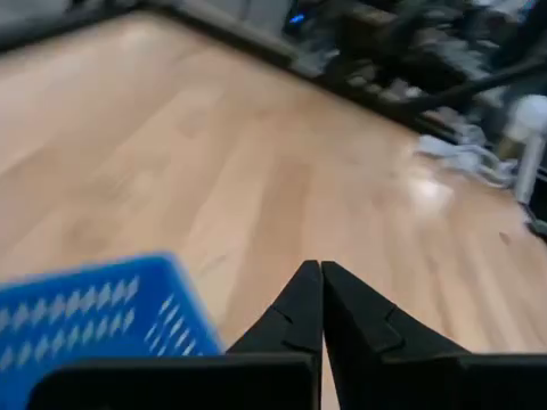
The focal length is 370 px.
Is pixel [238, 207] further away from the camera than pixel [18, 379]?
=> yes
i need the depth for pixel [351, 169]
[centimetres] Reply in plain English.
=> From the viewpoint of this photo, pixel [351, 169] is 47.0 cm away.
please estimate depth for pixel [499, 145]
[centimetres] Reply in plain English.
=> The range from the camera to pixel [499, 145] is 63.4 cm.
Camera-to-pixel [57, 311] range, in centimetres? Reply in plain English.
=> Seen from the camera, pixel [57, 311] lies at a depth of 18.3 cm.
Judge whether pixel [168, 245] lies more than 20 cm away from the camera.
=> yes
